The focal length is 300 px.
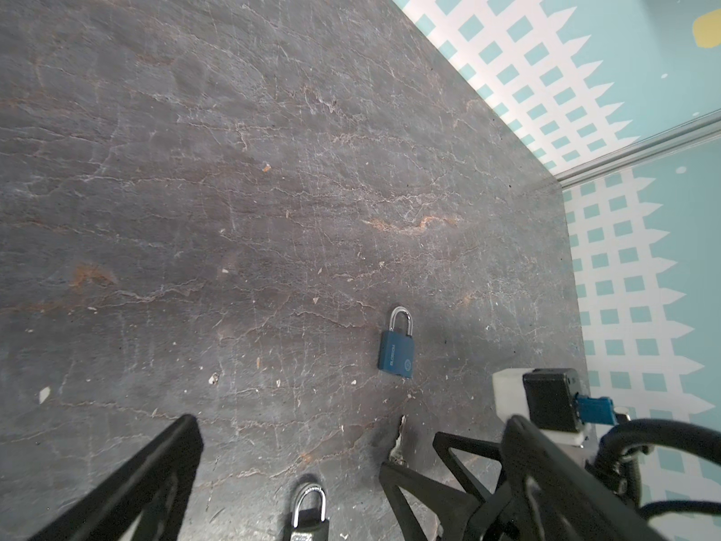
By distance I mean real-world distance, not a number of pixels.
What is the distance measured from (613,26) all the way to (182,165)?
0.660 metres

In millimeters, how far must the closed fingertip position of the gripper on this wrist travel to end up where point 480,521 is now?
143

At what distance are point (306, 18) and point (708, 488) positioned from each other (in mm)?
876

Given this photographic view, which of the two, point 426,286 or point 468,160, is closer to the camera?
point 426,286

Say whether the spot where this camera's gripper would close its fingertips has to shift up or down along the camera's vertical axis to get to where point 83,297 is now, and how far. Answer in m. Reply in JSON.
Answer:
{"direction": "up", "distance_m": 0.034}

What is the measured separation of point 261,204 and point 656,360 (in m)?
0.768

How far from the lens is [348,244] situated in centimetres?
29.3

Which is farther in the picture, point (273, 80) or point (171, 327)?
point (273, 80)

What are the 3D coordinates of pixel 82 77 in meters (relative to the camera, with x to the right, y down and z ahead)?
(-0.174, -0.113, 0.179)

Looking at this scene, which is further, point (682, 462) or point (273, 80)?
point (682, 462)

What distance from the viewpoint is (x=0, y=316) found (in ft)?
0.467

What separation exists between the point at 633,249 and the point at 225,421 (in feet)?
2.736

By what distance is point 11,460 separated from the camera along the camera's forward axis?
0.452 ft

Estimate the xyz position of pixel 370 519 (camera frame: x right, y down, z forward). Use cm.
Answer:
(0.7, 19.1, 25.5)

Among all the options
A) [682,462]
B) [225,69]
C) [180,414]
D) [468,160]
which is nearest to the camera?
[180,414]

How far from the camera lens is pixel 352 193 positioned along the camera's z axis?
1.011ft

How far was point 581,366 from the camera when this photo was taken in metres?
0.618

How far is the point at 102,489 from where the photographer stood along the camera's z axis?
62 mm

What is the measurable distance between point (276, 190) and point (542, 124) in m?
0.663

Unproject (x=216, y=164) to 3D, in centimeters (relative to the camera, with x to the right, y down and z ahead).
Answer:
(-11.0, -7.6, 22.3)

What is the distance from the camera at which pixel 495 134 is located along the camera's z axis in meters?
0.567

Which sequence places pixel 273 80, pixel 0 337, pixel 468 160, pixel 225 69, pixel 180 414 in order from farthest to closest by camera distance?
pixel 468 160, pixel 273 80, pixel 225 69, pixel 180 414, pixel 0 337

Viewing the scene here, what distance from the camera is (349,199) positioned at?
0.304 m

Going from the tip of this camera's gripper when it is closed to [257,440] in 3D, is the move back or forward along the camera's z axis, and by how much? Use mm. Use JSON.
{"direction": "forward", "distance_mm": 114}

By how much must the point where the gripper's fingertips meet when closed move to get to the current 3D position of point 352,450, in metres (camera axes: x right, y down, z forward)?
(-0.003, 0.091, 0.160)

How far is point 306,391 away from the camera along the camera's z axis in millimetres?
238

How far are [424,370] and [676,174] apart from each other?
2.381 feet
